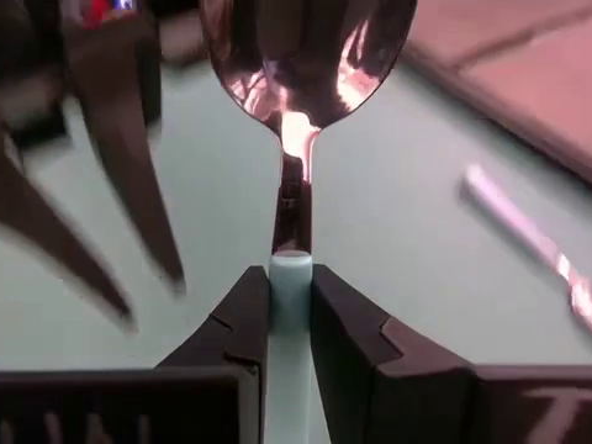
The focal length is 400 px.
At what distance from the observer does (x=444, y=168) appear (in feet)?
1.170

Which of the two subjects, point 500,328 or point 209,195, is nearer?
point 500,328

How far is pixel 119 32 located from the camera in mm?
112

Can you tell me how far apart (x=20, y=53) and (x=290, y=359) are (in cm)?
12.0

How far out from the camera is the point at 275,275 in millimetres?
93

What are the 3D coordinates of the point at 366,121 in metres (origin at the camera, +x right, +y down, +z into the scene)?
(0.067, -0.097, 0.395)

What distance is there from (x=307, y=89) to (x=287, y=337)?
0.067m

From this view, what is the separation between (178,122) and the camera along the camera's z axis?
403mm

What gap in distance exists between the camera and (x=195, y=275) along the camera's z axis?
0.298 m

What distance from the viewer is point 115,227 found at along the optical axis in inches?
12.78

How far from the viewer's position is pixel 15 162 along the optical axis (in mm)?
99

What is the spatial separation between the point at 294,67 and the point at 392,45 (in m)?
0.029

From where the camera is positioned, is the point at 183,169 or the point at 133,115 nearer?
the point at 133,115

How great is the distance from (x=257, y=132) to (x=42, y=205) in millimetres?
302

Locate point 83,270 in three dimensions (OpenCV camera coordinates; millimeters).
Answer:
(-57, 13, 102)

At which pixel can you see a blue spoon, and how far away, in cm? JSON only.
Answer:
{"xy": [302, 74], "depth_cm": 11.2}

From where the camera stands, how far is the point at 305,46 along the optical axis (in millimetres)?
110

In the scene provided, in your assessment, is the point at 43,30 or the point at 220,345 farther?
the point at 43,30
